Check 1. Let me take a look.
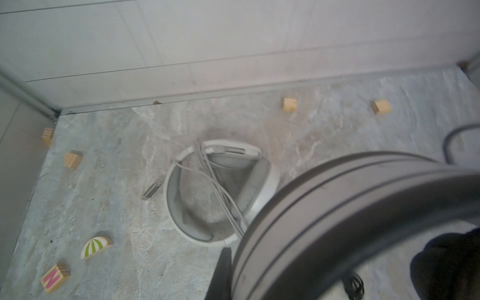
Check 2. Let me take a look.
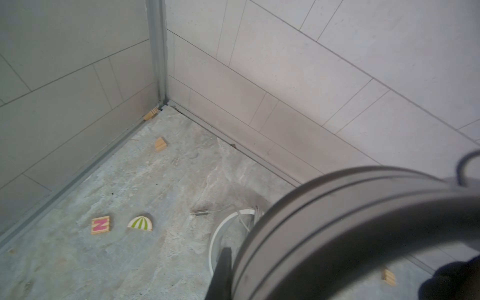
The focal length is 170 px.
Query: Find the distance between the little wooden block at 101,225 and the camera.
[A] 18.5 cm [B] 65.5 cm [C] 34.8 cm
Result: C
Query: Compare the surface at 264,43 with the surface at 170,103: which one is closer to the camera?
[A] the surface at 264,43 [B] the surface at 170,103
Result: A
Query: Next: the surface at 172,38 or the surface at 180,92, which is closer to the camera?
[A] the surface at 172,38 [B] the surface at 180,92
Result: A
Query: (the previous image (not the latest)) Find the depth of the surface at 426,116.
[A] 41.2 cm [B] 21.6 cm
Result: A
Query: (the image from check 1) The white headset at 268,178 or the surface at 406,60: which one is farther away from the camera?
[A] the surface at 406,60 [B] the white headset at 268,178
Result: A
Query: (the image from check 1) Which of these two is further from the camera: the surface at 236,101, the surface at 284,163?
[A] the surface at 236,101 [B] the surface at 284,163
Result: A
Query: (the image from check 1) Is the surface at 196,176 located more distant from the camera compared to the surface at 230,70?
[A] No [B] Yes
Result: A
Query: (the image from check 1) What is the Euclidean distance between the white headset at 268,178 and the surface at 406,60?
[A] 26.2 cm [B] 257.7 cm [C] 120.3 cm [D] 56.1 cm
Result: D
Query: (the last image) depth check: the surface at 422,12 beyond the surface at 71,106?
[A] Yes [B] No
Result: B
